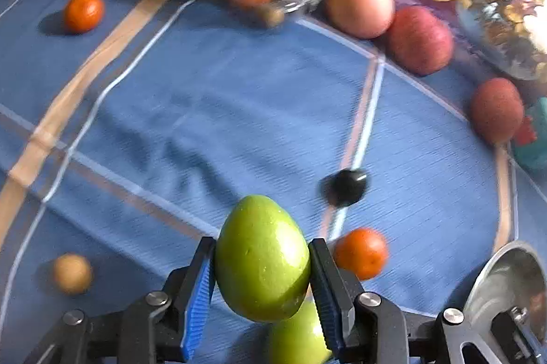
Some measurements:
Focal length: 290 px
### how wide the small black fruit at <345, 185> is?
A. 18 mm
B. 31 mm
B

### Of the small black fruit at <345, 185> and the green fruit at <261, 263>, which has the smaller depth?
A. the small black fruit
B. the green fruit
B

### Estimate the camera's range to the brown fruit at <71, 274>.
A. 545 mm
B. 135 mm
C. 67 mm
D. 271 mm
B

